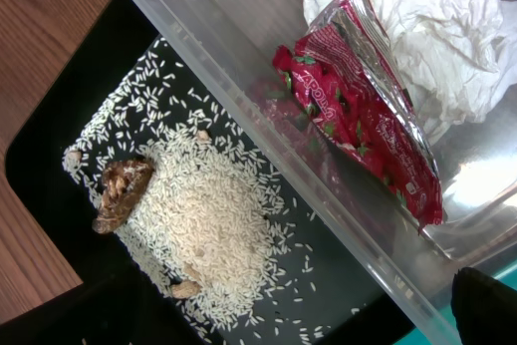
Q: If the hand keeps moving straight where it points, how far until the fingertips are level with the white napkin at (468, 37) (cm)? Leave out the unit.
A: 10.5
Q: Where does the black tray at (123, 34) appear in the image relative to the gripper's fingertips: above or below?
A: above
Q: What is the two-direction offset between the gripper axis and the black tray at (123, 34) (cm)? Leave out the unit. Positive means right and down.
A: -12.5, -5.6
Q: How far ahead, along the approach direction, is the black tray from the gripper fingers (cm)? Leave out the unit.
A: 17.3
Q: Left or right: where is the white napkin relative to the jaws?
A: right
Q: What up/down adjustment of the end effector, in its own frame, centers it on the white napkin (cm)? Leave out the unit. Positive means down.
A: -5.9
